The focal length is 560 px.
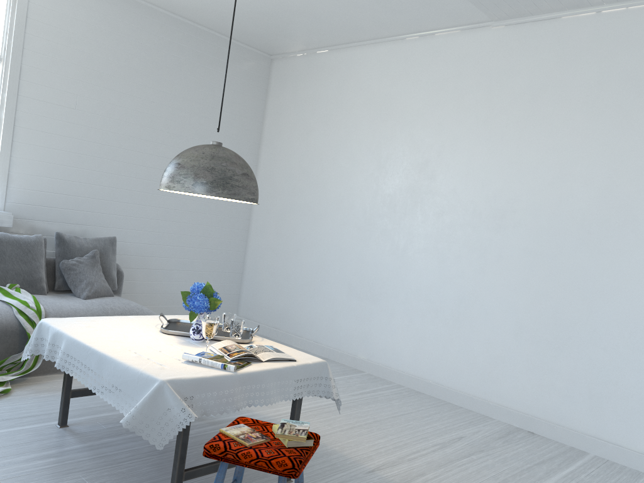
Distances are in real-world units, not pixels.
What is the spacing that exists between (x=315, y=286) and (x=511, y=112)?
9.67 ft

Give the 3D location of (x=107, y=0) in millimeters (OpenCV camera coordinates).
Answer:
(-2247, -2637, 5852)

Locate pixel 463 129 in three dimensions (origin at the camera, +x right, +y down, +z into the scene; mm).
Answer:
(1393, -1201, 5502)

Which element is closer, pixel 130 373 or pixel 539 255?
pixel 130 373

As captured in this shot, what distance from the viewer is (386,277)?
602 centimetres

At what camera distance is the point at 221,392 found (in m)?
2.74

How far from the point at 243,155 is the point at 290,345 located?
2.58m

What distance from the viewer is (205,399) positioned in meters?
2.70

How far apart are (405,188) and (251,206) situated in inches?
98.4

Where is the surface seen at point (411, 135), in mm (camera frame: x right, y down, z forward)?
(950, -1231, 5912)

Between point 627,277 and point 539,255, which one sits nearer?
point 627,277

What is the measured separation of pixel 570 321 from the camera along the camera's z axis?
15.4ft

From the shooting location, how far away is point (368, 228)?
20.4 feet

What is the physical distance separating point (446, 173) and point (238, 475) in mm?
3864

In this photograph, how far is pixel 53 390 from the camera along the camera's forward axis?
13.8 ft

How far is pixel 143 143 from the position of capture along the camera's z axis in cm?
636

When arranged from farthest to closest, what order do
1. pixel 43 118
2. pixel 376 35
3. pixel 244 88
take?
pixel 244 88 → pixel 376 35 → pixel 43 118

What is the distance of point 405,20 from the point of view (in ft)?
18.4

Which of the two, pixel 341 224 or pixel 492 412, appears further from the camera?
pixel 341 224

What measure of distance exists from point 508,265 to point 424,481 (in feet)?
7.58

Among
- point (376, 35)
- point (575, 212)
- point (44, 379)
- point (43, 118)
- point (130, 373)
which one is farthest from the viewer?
point (376, 35)

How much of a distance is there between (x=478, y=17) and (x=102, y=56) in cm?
386

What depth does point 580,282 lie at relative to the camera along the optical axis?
467 centimetres
